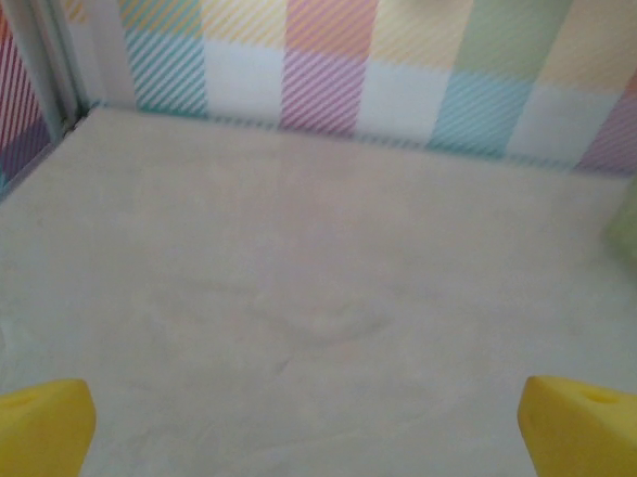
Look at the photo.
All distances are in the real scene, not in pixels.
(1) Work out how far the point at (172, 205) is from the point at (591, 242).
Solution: 37.2 cm
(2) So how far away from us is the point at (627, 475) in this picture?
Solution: 6.6 cm
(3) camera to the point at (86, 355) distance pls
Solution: 25.7 cm
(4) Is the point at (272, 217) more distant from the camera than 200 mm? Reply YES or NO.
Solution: YES
